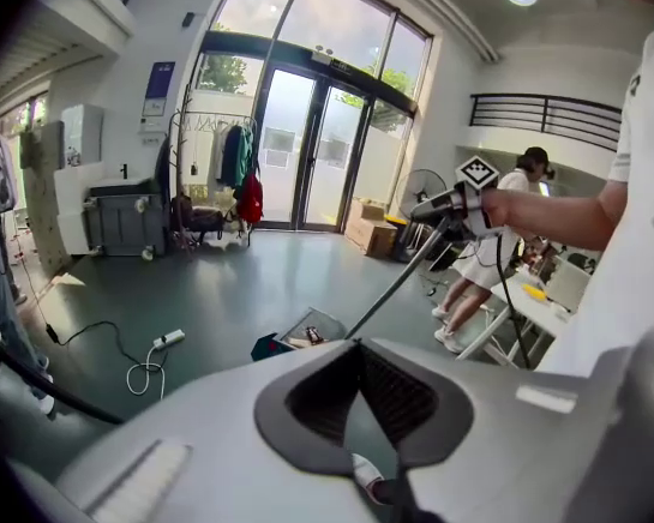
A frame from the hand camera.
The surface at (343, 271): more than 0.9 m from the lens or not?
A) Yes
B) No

A)

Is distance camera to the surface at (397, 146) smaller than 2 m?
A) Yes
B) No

B)

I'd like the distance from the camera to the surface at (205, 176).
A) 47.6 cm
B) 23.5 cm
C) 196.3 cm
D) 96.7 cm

C)

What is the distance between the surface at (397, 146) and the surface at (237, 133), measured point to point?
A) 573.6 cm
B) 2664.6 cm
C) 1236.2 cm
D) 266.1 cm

D)

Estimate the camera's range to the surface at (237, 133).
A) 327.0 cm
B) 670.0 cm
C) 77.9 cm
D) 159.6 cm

D)

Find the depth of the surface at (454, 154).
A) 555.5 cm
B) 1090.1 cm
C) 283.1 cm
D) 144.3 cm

C)

